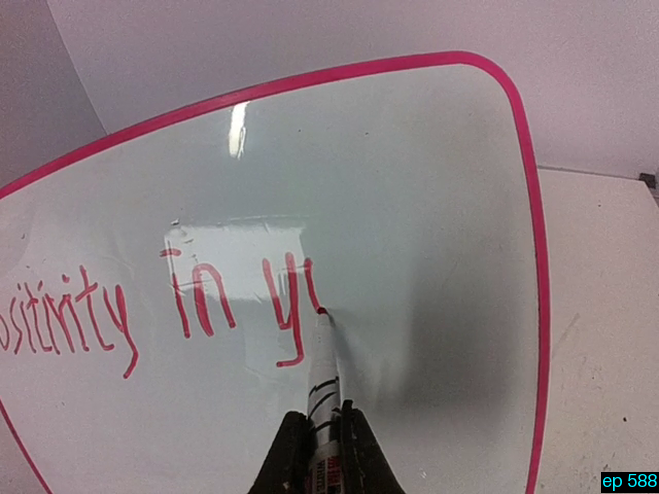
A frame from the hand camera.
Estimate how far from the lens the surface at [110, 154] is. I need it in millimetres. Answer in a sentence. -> From the lens, the surface at [110, 154] is about 133 mm away.
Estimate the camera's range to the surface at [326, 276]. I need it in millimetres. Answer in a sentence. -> The distance between the camera and the surface at [326, 276] comes out to 133 mm.
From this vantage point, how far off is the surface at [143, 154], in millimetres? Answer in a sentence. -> From the lens, the surface at [143, 154] is about 132 mm away.
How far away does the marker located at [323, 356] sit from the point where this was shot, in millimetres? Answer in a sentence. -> The range from the camera to the marker located at [323, 356] is 113 mm.
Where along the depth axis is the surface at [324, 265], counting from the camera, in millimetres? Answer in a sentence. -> The surface at [324, 265] appears at a camera distance of 133 mm.
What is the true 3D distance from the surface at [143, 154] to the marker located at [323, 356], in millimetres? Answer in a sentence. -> Taking depth into account, the surface at [143, 154] and the marker located at [323, 356] are 107 mm apart.
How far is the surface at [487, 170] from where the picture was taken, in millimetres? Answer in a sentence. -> The estimated depth of the surface at [487, 170] from the camera is 121 mm.
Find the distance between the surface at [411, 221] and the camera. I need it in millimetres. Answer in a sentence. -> The surface at [411, 221] lies at roughly 127 mm from the camera.
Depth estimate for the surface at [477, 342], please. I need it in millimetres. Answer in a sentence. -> Measured from the camera, the surface at [477, 342] is 130 mm away.
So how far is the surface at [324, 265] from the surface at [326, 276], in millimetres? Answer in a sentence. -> The real-world distance between the surface at [324, 265] and the surface at [326, 276] is approximately 4 mm.
